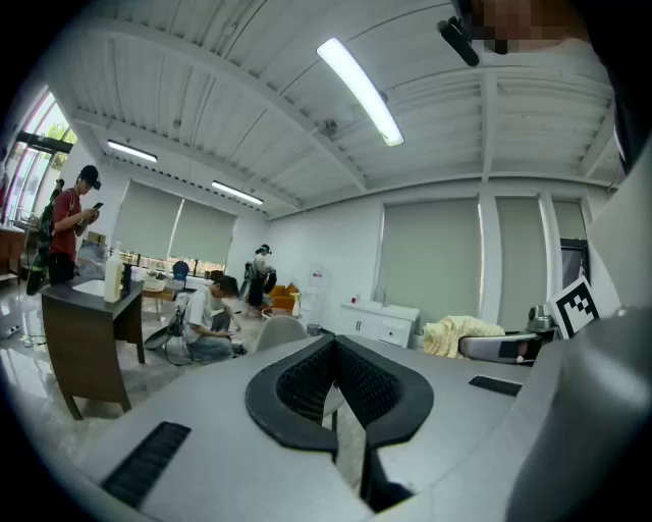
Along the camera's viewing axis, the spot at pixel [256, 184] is 288 centimetres out.
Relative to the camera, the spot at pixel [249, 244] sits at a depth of 465 centimetres.
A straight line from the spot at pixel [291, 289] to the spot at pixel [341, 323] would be 174 centimetres long.
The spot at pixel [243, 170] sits 261 centimetres from the camera.
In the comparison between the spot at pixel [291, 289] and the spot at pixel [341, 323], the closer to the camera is the spot at pixel [341, 323].
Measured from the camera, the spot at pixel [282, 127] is 165 centimetres away.
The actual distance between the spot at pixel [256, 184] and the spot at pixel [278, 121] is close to 162 centimetres.
